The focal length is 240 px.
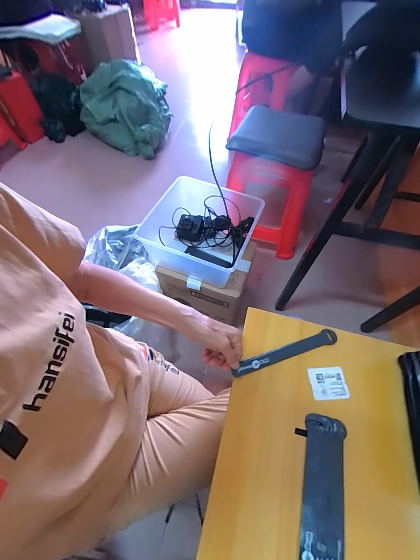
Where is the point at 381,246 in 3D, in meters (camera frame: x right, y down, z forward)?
(0.654, -0.127, 0.921)

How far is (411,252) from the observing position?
899mm

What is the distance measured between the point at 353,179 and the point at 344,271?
63.3 cm

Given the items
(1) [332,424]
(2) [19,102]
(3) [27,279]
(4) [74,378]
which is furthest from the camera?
(2) [19,102]

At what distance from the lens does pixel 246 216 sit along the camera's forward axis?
0.80 metres

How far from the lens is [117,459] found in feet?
1.14

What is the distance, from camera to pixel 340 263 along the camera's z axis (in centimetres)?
103.2

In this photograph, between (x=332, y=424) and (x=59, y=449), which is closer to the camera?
(x=59, y=449)

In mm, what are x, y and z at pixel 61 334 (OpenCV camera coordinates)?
(-151, 55, 246)

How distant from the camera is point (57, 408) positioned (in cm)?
23.8

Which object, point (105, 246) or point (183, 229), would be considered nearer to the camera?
point (183, 229)

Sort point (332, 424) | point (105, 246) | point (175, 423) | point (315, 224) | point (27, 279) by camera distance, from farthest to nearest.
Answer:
point (315, 224), point (105, 246), point (175, 423), point (332, 424), point (27, 279)

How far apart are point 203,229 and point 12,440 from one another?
0.72 meters

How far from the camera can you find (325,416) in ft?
1.23

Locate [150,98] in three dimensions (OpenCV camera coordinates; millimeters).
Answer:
(-388, -1179, 1574)

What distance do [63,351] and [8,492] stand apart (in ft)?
0.36

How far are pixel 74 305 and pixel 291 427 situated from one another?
35.4 cm

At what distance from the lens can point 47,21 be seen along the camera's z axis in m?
1.84

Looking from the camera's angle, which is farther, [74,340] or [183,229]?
[183,229]

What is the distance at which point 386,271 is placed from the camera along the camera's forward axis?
3.195 feet

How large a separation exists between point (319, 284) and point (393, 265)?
28.1cm

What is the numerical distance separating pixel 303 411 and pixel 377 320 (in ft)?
2.26

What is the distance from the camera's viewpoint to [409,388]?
15.31 inches
